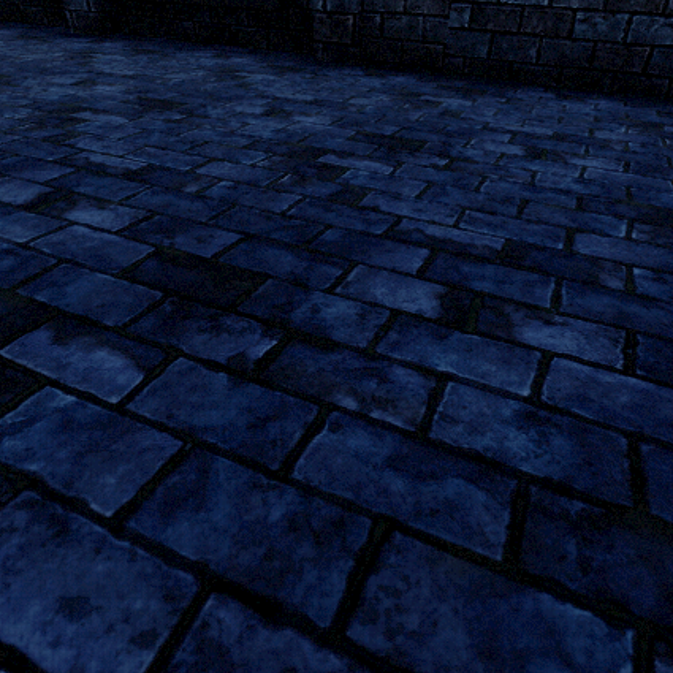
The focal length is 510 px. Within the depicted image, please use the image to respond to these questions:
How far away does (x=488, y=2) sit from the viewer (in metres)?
3.66

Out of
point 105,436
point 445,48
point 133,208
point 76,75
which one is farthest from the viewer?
point 445,48

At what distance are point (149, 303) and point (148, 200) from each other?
2.28 ft

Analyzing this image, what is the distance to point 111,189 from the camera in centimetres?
191

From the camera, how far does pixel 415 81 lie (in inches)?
148

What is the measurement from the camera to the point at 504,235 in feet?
5.43

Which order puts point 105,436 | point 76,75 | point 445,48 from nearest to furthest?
point 105,436, point 76,75, point 445,48

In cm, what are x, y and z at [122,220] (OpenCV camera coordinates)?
(-71, -39, 169)

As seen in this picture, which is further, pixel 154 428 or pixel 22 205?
pixel 22 205

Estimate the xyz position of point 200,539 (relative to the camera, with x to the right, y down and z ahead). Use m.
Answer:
(-0.20, 0.30, 0.81)

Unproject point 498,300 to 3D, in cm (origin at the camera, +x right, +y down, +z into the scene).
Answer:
(44, -10, 134)

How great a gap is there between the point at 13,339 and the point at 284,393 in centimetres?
65

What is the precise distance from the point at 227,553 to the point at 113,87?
3450 mm

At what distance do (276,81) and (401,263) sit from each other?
109 inches

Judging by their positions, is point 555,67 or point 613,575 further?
point 555,67

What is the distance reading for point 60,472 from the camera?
905 millimetres

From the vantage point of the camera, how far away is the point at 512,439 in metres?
0.96

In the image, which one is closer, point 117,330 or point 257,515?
point 257,515

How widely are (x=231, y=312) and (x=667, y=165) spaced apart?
2211 mm

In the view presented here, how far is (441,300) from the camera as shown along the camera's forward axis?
1.34 metres

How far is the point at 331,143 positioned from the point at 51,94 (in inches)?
76.6

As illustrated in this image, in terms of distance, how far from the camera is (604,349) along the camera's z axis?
1.18 meters

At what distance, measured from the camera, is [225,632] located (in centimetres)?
71
